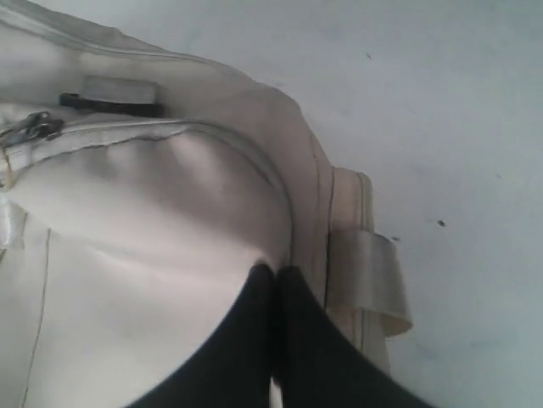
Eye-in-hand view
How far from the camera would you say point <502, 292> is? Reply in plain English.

It's 33.4 cm away.

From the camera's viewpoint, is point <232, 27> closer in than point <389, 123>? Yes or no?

No.

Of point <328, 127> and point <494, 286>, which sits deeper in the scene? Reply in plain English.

Point <328, 127> is further.

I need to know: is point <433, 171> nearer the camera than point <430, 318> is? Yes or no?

No.

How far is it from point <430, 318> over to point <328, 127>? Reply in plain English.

~19.1 cm

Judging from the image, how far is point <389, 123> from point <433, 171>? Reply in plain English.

roughly 6.2 cm

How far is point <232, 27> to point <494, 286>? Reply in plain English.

Roughly 36.6 cm.

